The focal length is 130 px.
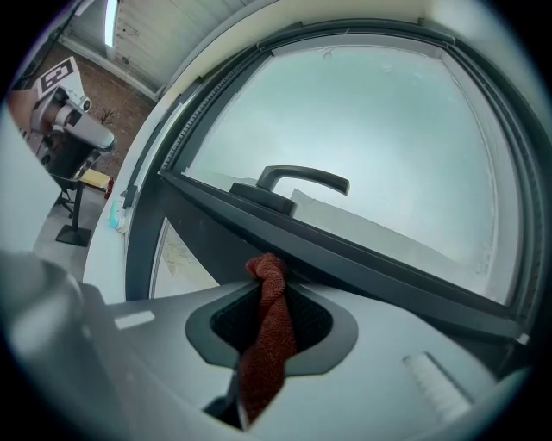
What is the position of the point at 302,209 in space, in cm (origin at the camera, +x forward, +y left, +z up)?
(18.7, -3.8, 0.9)

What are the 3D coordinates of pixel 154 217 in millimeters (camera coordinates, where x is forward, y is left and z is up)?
(391, 461, -5)

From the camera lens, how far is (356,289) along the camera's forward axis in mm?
71

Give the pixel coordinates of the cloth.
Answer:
[266, 341]

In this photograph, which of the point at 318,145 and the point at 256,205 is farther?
the point at 318,145

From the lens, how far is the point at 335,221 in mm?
165

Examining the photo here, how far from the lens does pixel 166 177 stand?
0.281 metres

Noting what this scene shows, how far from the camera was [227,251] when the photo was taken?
0.471ft

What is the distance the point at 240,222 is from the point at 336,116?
9.95 inches

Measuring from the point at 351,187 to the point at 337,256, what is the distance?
0.122 meters

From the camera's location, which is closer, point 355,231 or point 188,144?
point 355,231

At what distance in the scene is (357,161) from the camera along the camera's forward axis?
166 millimetres

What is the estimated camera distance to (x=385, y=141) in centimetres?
15.0

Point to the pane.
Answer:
[388, 130]

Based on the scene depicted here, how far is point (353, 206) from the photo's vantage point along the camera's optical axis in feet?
0.519

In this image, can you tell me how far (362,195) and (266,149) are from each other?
0.199 m

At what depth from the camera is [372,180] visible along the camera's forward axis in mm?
153

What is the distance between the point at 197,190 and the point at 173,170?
310 mm

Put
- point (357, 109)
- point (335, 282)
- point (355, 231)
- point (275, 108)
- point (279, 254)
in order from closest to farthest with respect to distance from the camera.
point (335, 282)
point (279, 254)
point (355, 231)
point (357, 109)
point (275, 108)
